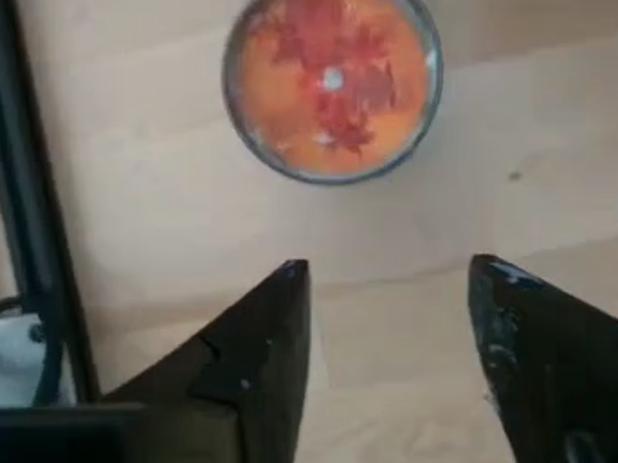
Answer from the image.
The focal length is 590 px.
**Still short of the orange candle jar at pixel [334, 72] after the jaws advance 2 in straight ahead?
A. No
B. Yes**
B. Yes

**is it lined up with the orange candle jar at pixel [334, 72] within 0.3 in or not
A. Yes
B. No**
B. No

